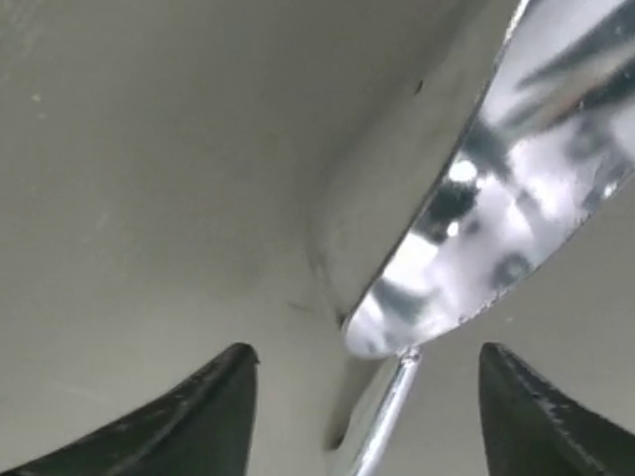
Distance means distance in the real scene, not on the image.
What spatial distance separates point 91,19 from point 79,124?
0.022 m

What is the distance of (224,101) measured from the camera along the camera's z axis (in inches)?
5.74

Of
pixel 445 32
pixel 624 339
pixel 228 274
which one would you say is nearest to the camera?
pixel 445 32

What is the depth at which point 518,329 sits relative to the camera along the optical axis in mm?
189

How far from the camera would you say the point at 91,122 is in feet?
0.473

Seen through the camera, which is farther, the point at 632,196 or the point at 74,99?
the point at 632,196

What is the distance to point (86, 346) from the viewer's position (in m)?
0.170

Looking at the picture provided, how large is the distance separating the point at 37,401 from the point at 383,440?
98 mm

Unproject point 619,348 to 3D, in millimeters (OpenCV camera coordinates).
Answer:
(97, 35, 199)

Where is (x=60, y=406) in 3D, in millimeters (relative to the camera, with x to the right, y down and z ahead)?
(-67, 45, 178)

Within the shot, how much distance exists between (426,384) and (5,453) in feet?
0.389

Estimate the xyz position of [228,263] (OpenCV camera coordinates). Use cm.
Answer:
(-2.2, 0.6, 16.5)

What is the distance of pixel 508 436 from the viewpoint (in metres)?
0.116

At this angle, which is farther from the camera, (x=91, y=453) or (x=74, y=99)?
(x=74, y=99)

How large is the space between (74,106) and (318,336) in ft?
0.271

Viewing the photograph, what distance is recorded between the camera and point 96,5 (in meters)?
0.134

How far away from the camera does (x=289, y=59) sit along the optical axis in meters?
0.144

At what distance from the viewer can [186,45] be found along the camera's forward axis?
0.458 feet

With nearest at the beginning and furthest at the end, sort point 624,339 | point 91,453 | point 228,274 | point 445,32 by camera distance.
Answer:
point 91,453
point 445,32
point 228,274
point 624,339

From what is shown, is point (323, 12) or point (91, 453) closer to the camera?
point (91, 453)

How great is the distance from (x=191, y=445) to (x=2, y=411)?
0.337ft

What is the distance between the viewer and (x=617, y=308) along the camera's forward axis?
0.191 meters
